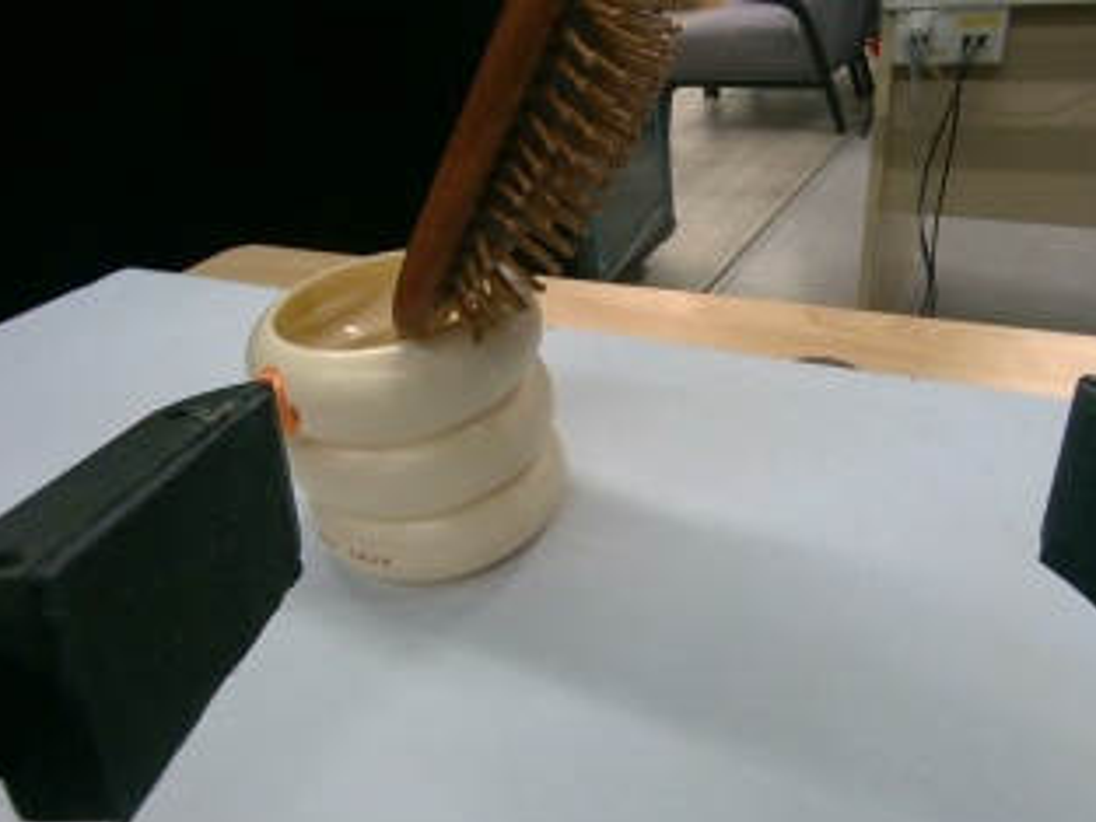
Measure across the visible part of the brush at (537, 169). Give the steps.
Actual size ≈ 4.4 cm
Endpoints: (454, 136), (600, 194)
Apparent size = √((600 - 454)² + (194 - 136)²) = 157 px
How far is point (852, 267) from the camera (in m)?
2.10
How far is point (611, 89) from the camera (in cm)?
19.4
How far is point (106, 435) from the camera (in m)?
0.40
